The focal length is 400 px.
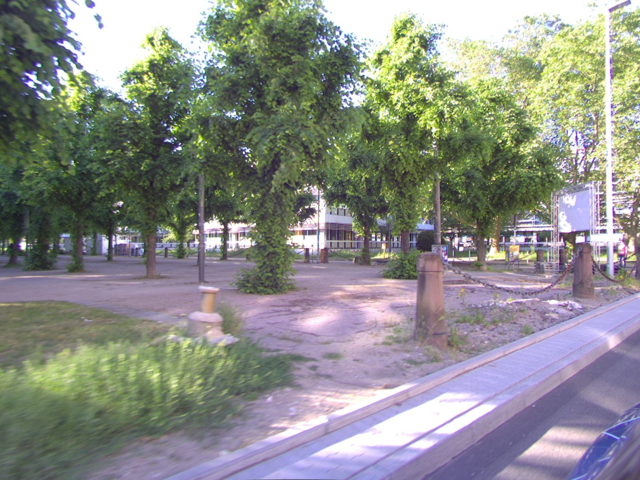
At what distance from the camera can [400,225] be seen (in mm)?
15287

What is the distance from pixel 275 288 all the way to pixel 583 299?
696 cm

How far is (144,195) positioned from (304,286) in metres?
7.74

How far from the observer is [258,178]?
424 inches

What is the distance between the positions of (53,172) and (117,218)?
599 inches

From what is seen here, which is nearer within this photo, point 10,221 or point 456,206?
point 456,206

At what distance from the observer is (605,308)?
26.4ft

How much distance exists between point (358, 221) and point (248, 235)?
593 inches

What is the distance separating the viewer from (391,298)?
892 cm

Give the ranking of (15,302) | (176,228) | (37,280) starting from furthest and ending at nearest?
(176,228), (37,280), (15,302)

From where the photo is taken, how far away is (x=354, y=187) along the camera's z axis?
80.7 feet

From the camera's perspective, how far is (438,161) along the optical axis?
1530cm

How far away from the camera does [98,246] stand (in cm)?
5773

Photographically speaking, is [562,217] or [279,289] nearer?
[279,289]

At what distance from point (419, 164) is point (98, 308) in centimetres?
1288

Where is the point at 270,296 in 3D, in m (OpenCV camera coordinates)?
(-1.22, 1.33, 9.74)

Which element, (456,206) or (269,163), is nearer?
(269,163)

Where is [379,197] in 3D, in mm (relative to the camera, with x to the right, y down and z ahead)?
(3451, -2389, 23620)

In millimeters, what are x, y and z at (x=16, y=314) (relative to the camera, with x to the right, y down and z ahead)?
(-5401, 1270, 6758)

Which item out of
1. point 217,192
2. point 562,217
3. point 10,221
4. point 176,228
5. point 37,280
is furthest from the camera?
point 176,228

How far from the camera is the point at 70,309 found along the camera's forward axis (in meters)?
7.33

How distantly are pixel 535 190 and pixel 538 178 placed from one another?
564mm

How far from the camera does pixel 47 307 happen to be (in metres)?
7.47
